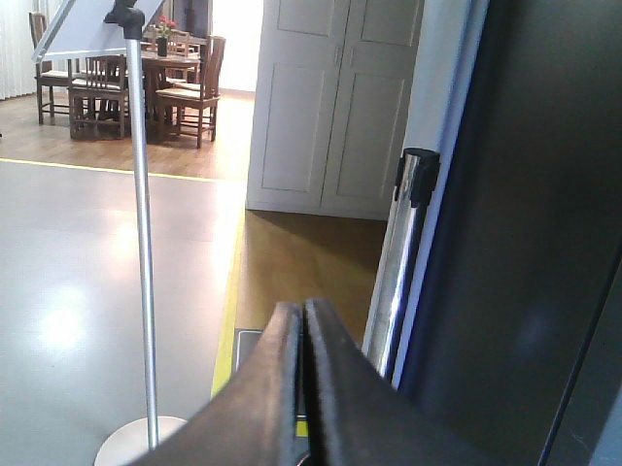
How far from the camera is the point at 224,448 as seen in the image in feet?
0.199

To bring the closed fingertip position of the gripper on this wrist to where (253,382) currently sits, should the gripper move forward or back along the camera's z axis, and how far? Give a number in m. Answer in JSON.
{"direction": "back", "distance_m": 0.041}

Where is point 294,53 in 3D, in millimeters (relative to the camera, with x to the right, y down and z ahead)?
(-27, -924, 2825)

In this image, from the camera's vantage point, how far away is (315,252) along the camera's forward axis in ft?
8.463

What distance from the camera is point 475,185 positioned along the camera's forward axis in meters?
0.981

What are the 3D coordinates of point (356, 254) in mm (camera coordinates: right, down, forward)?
(312, 243, 2635)

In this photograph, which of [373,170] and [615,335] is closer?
[615,335]

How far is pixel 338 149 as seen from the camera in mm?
3067

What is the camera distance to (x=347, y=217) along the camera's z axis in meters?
3.155

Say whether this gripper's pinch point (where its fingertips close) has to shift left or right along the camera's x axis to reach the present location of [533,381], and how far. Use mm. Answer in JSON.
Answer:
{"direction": "right", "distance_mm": 312}

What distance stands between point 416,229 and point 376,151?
2.193 metres

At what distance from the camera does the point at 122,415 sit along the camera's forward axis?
1336 millimetres

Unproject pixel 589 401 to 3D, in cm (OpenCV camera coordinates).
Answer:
(39.8, 26.2, 66.1)

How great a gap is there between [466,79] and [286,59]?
1.950 meters

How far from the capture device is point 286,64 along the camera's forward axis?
284.3 centimetres

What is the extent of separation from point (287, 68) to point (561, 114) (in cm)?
224.9

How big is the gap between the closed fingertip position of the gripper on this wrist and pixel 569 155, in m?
0.646

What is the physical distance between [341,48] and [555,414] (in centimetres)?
252.8

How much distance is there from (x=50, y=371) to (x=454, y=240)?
124.6 cm

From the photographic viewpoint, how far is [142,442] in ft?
4.003

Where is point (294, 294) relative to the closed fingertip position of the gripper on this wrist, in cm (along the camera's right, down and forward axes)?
(-2.1, 34.6, 202.1)

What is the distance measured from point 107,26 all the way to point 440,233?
2.633 ft

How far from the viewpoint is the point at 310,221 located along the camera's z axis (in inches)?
118.58

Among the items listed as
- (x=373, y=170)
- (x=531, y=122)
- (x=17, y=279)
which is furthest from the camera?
(x=373, y=170)

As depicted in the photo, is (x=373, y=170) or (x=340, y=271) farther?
(x=373, y=170)

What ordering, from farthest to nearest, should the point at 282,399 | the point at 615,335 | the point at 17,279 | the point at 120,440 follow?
the point at 17,279, the point at 120,440, the point at 615,335, the point at 282,399

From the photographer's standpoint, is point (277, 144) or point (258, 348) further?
point (277, 144)
